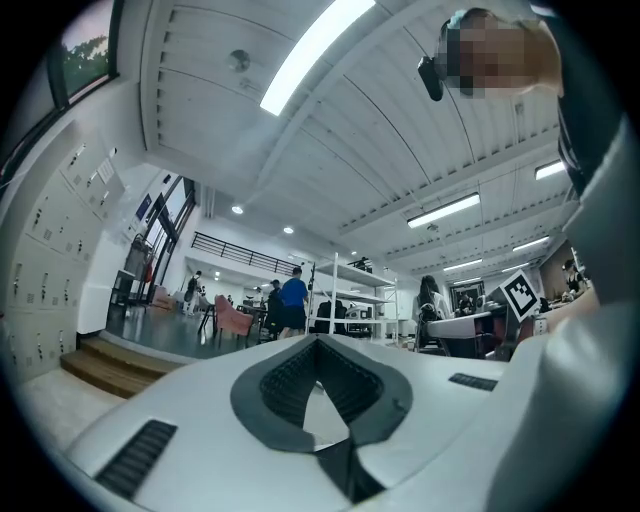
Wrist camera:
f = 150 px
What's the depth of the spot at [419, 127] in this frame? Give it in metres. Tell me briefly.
1.24 meters from the camera.
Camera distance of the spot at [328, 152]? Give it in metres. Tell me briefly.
Its depth is about 1.75 meters.
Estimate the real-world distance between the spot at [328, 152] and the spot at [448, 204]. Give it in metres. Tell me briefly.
Just about 1.89 meters.
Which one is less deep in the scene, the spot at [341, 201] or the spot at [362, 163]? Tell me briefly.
The spot at [362, 163], by the look of it.
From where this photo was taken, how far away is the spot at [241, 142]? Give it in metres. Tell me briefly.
It's roughly 1.60 meters from the lens.
